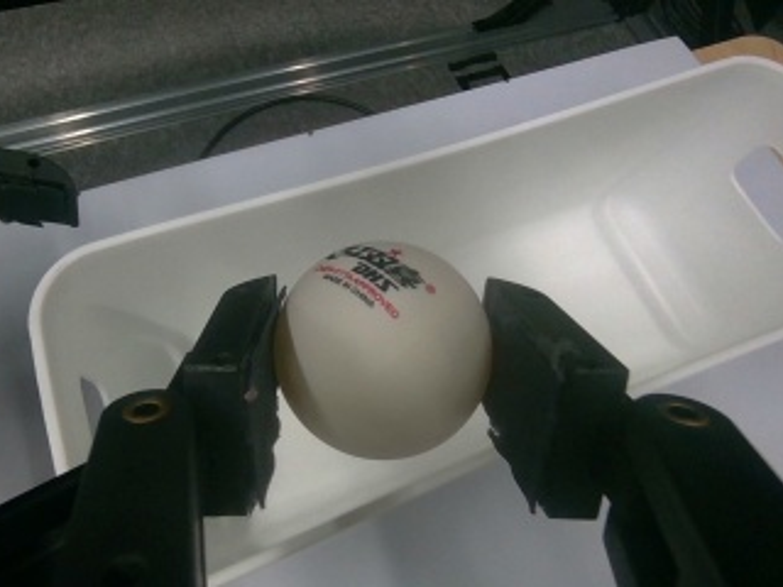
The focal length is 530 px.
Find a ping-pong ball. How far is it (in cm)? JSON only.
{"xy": [351, 350], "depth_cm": 8.0}
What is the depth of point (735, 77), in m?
0.200
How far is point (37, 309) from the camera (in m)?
0.144
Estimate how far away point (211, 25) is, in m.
1.195
